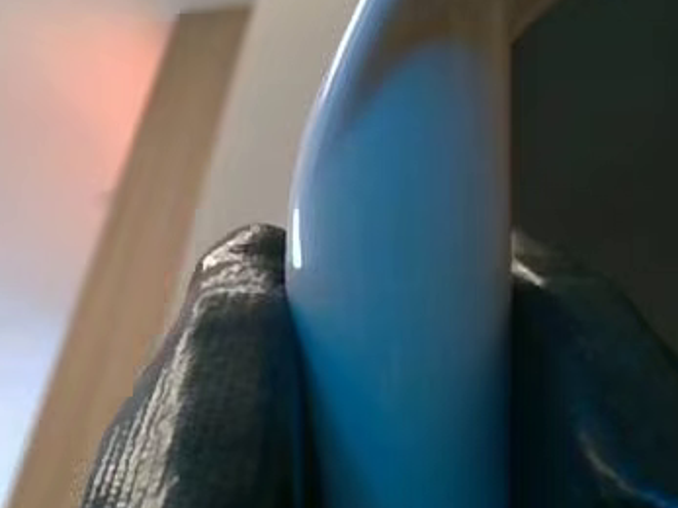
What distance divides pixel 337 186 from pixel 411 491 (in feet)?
0.09

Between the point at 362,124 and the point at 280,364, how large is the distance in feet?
0.07

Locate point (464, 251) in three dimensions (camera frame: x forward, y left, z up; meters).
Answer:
(0.070, -0.011, 0.000)

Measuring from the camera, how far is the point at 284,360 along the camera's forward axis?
6.6cm

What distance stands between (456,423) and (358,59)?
0.03 metres

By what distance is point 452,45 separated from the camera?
7.0 cm

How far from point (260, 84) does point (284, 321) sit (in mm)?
772

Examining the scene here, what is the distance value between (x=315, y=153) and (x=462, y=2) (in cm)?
1.9

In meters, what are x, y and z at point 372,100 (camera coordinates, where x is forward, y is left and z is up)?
(0.069, -0.003, 0.014)

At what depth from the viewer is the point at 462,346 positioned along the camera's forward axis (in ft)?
0.23

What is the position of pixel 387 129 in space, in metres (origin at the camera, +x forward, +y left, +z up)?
(0.069, -0.004, 0.011)

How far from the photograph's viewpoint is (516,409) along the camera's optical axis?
71 mm

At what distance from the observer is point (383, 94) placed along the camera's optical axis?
0.07 meters

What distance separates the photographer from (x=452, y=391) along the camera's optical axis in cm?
7.0

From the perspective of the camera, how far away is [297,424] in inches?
2.55

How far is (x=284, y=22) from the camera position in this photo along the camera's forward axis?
83.6 centimetres

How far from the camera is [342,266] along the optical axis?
0.231ft
